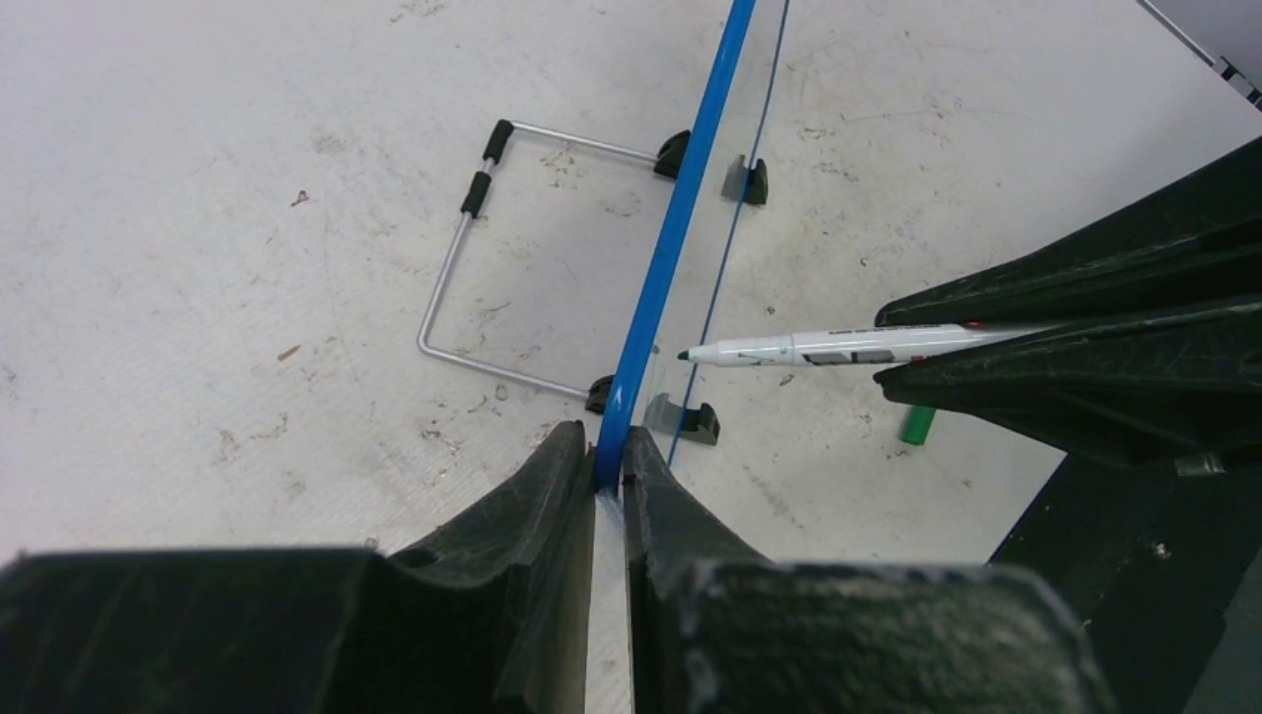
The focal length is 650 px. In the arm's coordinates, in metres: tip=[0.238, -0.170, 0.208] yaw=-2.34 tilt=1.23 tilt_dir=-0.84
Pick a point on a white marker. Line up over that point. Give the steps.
White marker: at (883, 345)
Spot straight below the gripper: (605, 438)
Error right in the picture ≈ 0.078 m
Error up in the picture ≈ 0.031 m
Picture right, in the arm's axes = (cos(yaw), sin(yaw)) = (cos(-2.34), sin(-2.34)) = (-0.696, -0.718)
Picture up, in the arm's axes = (-sin(yaw), cos(yaw)) = (0.718, -0.696)
Move = error right · picture right + error up · picture up = 0.078 · (-0.696, -0.718) + 0.031 · (0.718, -0.696) = (-0.032, -0.078) m
New position = tip + move = (0.238, -0.170) + (-0.032, -0.078) = (0.206, -0.248) m
Distance to move = √((-0.032)² + (-0.078)²) = 0.084 m
Lined up to begin with (within 0.02 m)? 0.084 ≥ 0.02, so no
